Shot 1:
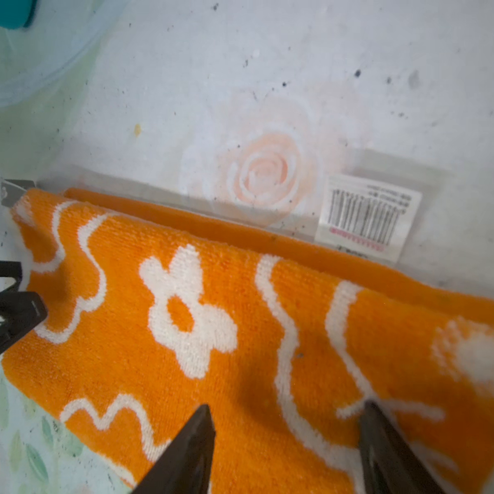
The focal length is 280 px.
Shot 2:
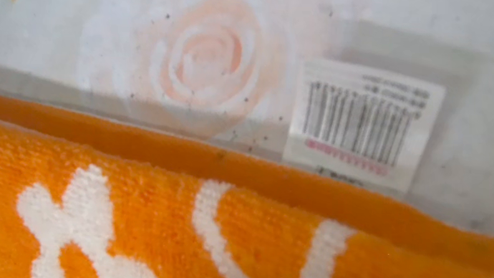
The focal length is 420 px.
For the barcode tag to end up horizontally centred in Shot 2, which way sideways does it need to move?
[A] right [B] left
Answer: [B] left
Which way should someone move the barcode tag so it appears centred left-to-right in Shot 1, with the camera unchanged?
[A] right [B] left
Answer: [B] left
